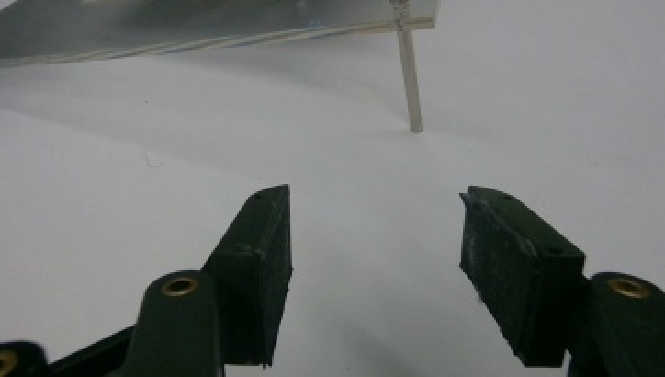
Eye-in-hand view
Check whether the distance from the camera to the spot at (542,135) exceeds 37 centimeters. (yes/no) no
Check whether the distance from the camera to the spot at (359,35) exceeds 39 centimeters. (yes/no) no
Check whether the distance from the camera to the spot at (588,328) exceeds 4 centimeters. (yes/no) yes
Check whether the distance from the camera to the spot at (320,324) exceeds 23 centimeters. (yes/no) no
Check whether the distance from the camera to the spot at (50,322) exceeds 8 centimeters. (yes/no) yes
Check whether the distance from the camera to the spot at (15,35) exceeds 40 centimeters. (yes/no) no
